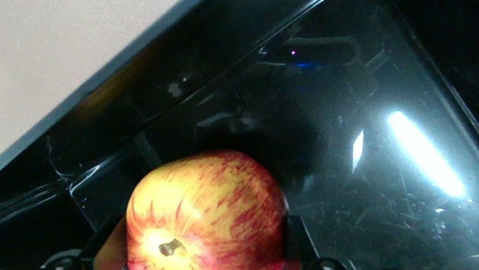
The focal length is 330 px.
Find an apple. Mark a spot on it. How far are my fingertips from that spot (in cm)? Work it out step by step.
Where the fingertips would meet: pixel (205, 240), depth ~ 16.4 cm
Apple: pixel (204, 214), depth ~ 12.7 cm
Ahead = object depth - fingertip depth = 12.7 - 16.4 = -3.7 cm
Right of the fingertips ~ 0.2 cm
Down from the fingertips ~ -2.4 cm
Distance = sqrt(ahead**2 + right**2 + down**2) = sqrt((-3.7)**2 + 0.2**2 + (-2.4)**2) = 4.4 cm
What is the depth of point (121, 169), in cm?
20.6
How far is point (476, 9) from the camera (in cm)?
10.7
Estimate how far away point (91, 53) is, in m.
0.197
